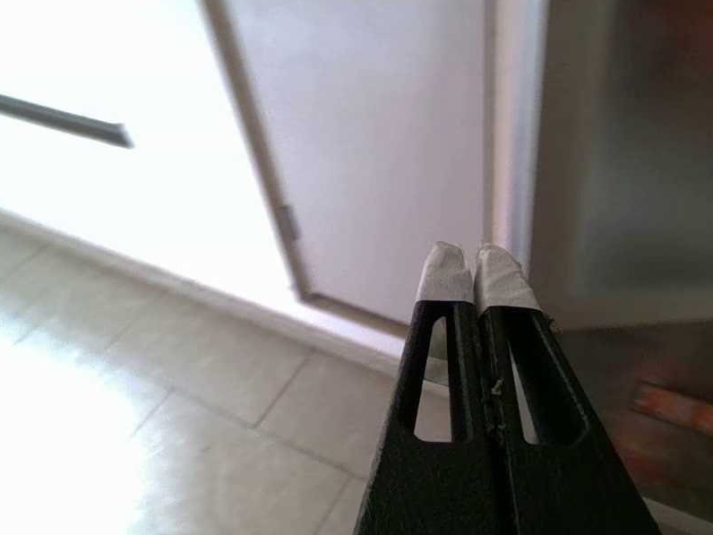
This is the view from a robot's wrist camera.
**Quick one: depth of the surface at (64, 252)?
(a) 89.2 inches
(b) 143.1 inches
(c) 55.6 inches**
(a)

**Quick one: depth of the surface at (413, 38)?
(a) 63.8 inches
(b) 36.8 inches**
(b)

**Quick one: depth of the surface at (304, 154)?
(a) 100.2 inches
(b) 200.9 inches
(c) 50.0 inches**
(c)

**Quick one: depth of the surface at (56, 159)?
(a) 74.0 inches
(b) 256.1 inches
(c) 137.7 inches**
(a)

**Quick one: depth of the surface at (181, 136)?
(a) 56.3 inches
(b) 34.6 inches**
(a)

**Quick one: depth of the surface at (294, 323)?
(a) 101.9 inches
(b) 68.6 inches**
(b)

